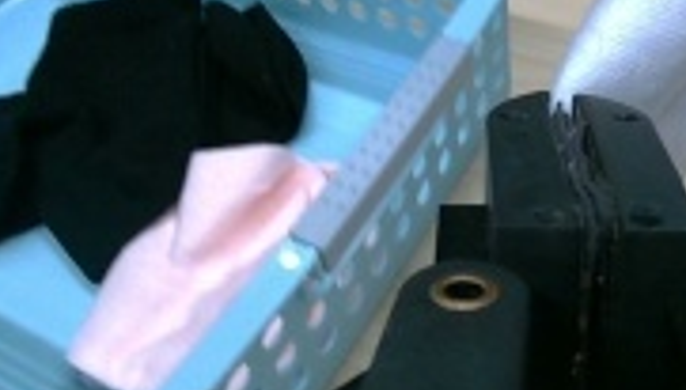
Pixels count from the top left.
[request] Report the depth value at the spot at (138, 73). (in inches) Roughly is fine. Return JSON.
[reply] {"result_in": 14}
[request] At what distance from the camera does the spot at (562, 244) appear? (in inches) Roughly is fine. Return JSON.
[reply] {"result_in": 3}
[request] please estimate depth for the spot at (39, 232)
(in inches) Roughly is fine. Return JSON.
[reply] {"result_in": 13}
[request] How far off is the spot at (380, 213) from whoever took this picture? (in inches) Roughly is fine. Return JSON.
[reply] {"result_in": 10}
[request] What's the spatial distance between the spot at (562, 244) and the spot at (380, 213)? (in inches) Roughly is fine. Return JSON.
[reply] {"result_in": 7}
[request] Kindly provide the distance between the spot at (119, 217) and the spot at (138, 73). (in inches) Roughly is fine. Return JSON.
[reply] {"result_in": 3}
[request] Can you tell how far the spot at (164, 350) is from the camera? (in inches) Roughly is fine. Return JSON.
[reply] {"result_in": 11}
